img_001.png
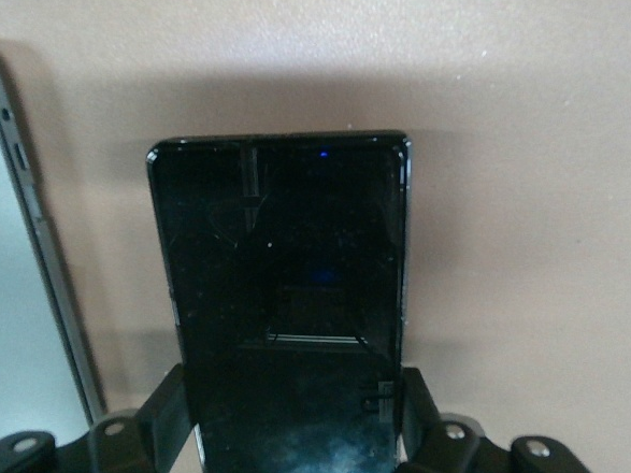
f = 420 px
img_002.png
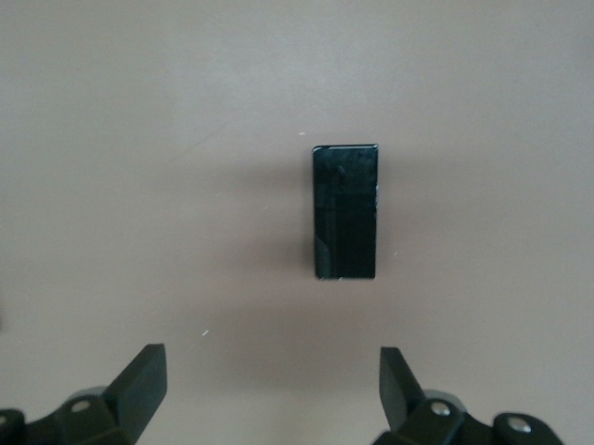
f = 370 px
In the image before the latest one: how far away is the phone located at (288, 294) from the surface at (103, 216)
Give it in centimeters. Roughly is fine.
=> Around 7 centimeters.
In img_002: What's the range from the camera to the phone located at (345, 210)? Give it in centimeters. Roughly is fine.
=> The phone located at (345, 210) sits about 40 centimeters away.
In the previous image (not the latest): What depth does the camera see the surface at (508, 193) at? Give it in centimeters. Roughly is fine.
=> Roughly 13 centimeters from the viewpoint.
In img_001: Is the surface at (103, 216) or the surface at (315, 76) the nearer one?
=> Should be the surface at (315, 76).
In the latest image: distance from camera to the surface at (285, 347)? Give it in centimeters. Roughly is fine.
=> Looks like 47 centimeters.
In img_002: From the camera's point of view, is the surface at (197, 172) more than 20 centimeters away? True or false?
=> true
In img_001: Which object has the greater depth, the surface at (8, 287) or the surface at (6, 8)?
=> That would be the surface at (8, 287).
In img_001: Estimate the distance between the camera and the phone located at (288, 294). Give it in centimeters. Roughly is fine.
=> The phone located at (288, 294) sits about 12 centimeters away.
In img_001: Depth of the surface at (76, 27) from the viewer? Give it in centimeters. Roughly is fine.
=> Its depth is about 12 centimeters.
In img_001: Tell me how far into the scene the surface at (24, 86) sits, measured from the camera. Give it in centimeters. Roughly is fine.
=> I'd say 12 centimeters.
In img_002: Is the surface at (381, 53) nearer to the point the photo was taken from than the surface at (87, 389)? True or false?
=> true
